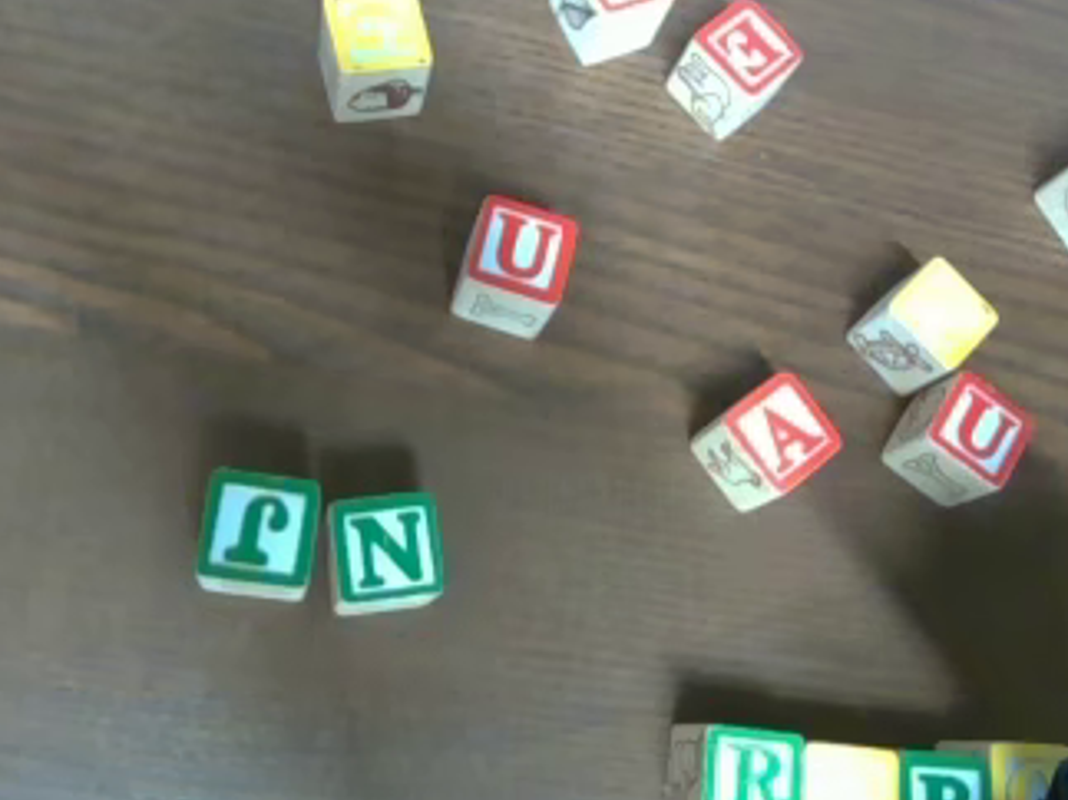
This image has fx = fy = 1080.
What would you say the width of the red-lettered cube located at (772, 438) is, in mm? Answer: Maybe 39 mm.
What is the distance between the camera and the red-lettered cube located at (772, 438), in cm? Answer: The red-lettered cube located at (772, 438) sits about 33.1 cm away.
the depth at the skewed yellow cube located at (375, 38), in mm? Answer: Estimated at 339 mm.
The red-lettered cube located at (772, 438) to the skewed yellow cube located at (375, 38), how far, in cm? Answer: Around 17.7 cm.
